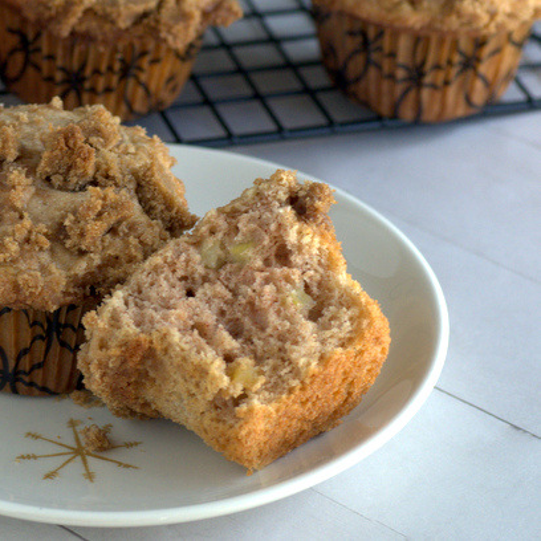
Determine whether the brown muffin liner at (418, 65) or the white ceramic plate is closer to the camera. Answer in a sentence.
Out of the brown muffin liner at (418, 65) and the white ceramic plate, closest to the camera is the white ceramic plate.
length the brown muffin liner at (418, 65) please
No need to be exact. Answer in a sentence.
At its longest, the brown muffin liner at (418, 65) measures roughly 0.07m.
Camera distance of the muffin at (25, 234)? No need to be exact. Answer in a sentence.
The muffin at (25, 234) has a depth from the camera of 0.36m.
